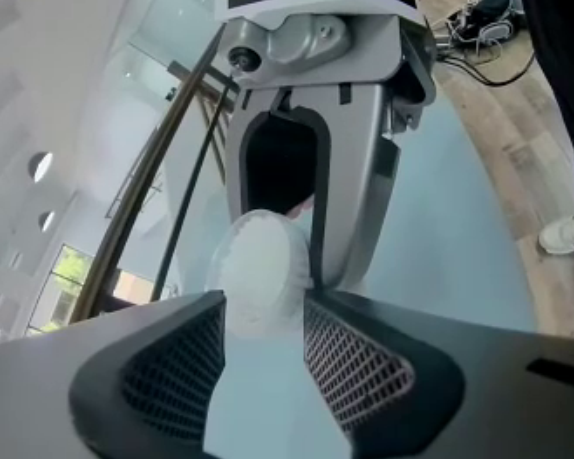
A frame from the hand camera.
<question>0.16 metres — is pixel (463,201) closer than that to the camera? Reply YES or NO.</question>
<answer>NO</answer>
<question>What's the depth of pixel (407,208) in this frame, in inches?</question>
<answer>14.0</answer>
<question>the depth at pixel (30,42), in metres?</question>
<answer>2.144</answer>
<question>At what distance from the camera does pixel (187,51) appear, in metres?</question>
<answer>4.096</answer>
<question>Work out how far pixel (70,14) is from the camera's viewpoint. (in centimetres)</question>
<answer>205.3</answer>
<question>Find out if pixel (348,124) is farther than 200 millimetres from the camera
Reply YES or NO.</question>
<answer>NO</answer>
